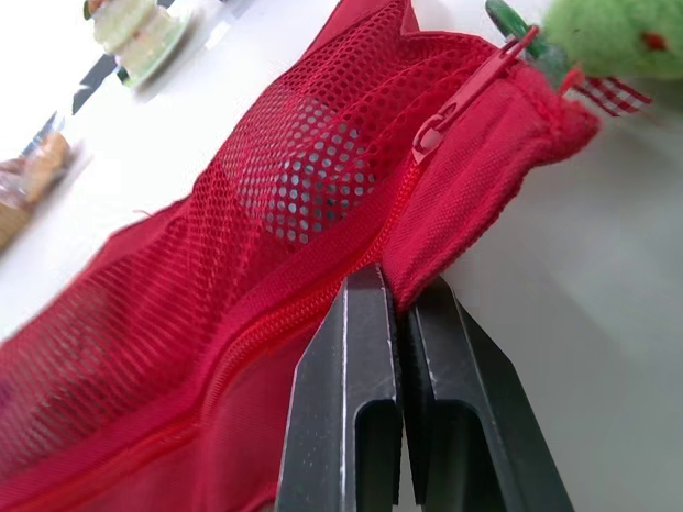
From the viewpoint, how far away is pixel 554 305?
89 mm

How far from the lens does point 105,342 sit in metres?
0.170

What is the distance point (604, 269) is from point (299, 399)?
0.228 feet

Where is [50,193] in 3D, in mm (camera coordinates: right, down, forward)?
(-340, -73, 495)

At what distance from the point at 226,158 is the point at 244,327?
0.078 metres

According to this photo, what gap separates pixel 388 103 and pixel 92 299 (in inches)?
5.91

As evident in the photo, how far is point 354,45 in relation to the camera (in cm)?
15.5

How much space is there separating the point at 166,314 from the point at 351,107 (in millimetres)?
103

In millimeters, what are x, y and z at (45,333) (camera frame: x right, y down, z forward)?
(-130, 34, 186)

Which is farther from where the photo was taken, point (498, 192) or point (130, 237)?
point (130, 237)

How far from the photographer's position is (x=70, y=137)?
527mm

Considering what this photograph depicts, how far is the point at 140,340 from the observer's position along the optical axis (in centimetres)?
16.4

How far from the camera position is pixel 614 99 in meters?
0.099

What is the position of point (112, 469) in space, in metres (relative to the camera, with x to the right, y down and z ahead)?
(-0.076, 0.071, 0.142)

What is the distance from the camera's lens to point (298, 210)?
0.432 ft

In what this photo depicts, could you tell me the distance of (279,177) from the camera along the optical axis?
13.8 cm

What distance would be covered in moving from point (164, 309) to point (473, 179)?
0.132 meters

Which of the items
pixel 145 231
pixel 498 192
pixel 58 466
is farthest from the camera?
pixel 145 231

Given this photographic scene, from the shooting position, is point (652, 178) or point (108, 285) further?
point (108, 285)

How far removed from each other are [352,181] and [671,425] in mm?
93

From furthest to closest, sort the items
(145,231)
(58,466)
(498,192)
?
(145,231) → (58,466) → (498,192)

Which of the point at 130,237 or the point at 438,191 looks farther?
the point at 130,237

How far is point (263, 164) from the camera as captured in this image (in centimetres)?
14.7
